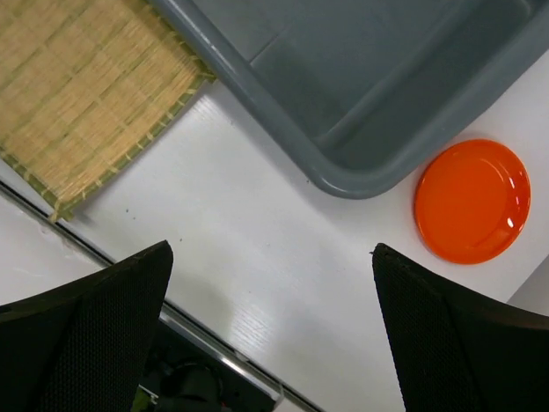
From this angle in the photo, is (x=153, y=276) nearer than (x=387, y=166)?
Yes

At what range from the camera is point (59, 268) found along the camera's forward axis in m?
0.372

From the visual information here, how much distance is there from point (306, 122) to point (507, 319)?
13.16 inches

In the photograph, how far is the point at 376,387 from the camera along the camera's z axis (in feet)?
1.468

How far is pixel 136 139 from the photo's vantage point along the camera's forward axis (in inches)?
14.08

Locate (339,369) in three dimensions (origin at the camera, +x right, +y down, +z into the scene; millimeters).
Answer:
(83, 208, 437)

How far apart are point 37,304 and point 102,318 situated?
0.055 ft

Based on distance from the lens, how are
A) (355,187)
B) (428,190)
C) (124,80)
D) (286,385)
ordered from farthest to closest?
(286,385)
(428,190)
(124,80)
(355,187)

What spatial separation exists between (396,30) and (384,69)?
0.044 metres

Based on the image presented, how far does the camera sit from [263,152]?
1.252 ft

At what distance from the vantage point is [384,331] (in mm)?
435

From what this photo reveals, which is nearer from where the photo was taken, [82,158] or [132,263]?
[132,263]

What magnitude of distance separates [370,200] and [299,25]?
208 millimetres

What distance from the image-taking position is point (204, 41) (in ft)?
0.741

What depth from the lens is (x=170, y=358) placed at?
0.396 metres

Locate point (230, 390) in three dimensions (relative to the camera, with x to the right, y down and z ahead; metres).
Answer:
(-0.052, 0.219, 0.410)

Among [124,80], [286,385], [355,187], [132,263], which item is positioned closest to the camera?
[132,263]

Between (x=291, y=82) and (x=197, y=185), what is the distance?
15.1cm

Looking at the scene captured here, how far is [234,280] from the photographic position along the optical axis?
0.402m

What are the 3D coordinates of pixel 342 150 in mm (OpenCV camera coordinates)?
(74, -60, 371)

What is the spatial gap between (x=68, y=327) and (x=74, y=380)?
0.045 feet

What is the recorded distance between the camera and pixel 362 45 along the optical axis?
1.227ft

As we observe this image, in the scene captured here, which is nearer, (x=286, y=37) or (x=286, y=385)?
(x=286, y=37)
